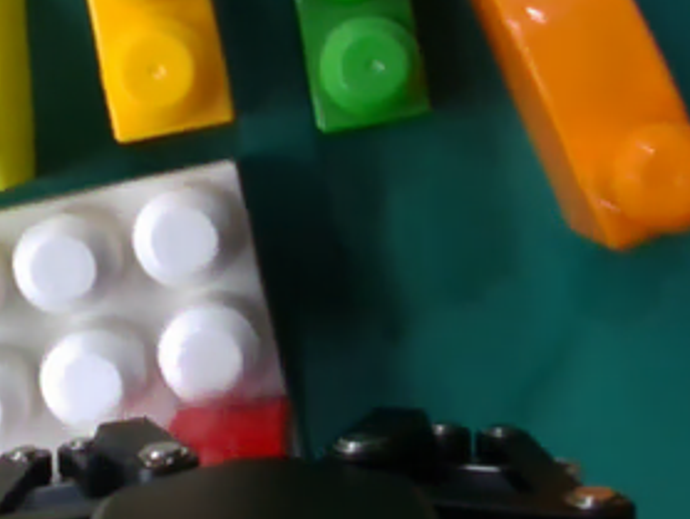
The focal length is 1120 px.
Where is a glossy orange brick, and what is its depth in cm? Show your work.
Pixel: (636, 170)
Endpoints: (517, 103), (650, 42)
Apparent size = sqrt((650 - 517)**2 + (103 - 42)**2) = 146 px
True size ~ 3.9 cm
Depth = focal length * true size / apparent size = 1120 * 3.9 / 146 = 29.9 cm
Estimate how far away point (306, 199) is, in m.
0.329
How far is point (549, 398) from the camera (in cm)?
33.3
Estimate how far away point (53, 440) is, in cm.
29.7
